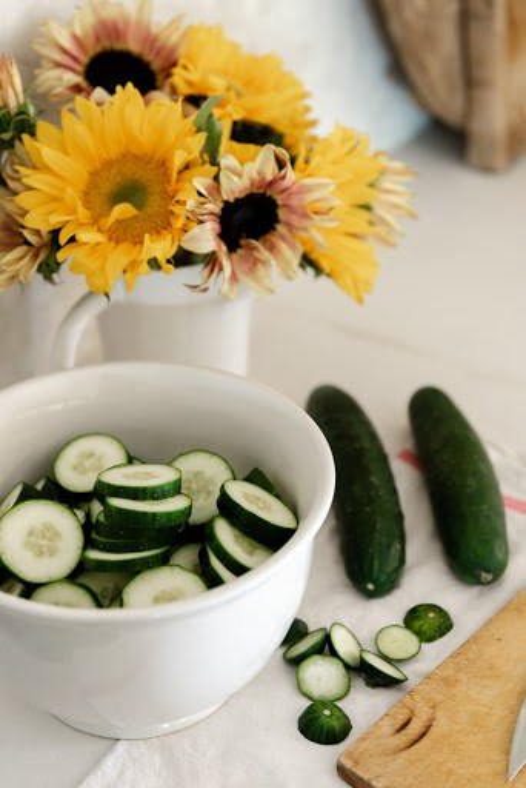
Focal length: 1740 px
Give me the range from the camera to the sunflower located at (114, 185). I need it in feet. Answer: About 3.9 ft from the camera.
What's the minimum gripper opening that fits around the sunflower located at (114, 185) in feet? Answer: That'd be about 0.4 ft.
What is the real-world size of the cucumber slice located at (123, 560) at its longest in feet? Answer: 0.2 ft end to end.
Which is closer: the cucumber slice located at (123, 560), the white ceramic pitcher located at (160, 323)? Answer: Should be the cucumber slice.
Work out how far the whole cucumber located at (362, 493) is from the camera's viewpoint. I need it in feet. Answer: I'd estimate 4.2 ft.
